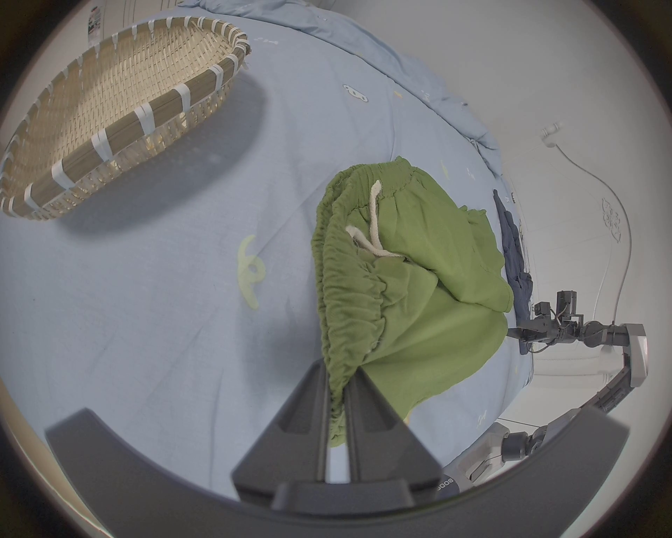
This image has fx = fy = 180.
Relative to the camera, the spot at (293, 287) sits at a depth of 14.0 cm.
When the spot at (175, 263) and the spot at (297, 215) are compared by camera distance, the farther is the spot at (297, 215).
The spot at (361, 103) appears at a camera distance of 23.8 cm.
